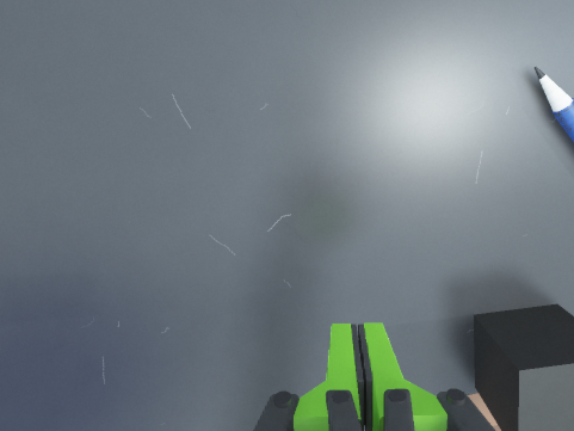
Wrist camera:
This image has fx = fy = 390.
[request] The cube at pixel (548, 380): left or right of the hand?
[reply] Right, as far as I can tell.
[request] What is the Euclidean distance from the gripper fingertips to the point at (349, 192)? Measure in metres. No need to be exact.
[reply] I'd put it at 0.09 m.
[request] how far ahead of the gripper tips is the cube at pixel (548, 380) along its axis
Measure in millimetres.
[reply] Roughly 29 mm.
